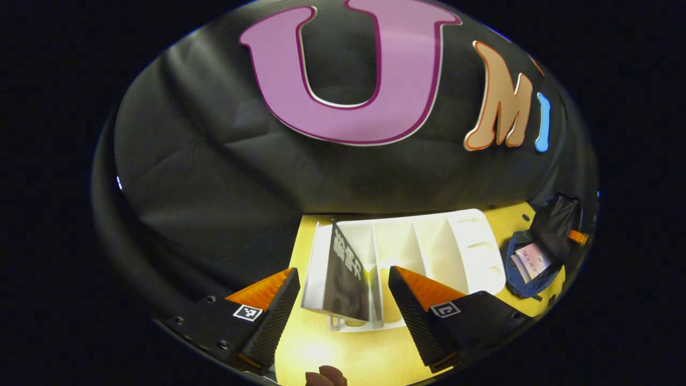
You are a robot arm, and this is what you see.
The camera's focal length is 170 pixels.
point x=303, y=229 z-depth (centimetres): 55
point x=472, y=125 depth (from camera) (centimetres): 24
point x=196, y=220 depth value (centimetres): 31
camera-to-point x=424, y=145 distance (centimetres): 29
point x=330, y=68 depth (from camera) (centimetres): 19
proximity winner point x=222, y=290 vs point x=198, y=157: point x=198, y=157
